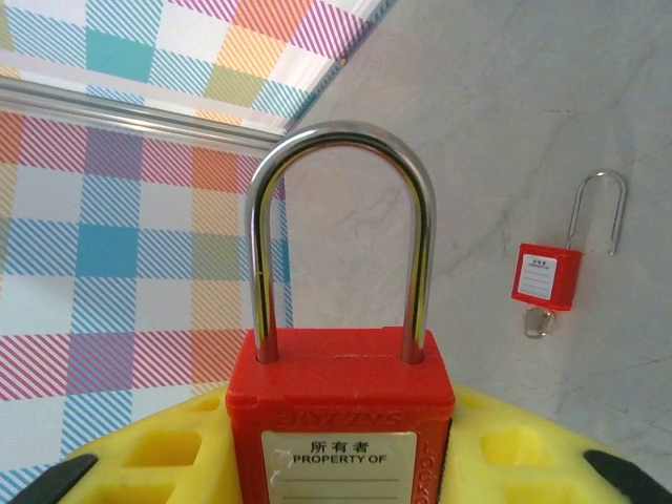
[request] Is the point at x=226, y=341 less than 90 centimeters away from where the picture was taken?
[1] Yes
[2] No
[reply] [1]
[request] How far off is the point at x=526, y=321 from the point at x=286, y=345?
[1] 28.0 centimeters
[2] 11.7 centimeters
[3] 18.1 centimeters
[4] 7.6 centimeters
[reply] [1]
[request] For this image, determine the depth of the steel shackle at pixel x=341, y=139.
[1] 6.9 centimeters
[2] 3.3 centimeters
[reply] [1]
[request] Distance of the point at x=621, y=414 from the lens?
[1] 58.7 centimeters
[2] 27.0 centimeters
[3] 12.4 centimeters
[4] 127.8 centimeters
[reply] [2]
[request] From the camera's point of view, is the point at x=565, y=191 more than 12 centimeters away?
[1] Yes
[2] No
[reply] [1]
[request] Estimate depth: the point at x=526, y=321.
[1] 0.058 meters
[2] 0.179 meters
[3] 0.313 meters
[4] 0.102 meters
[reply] [3]
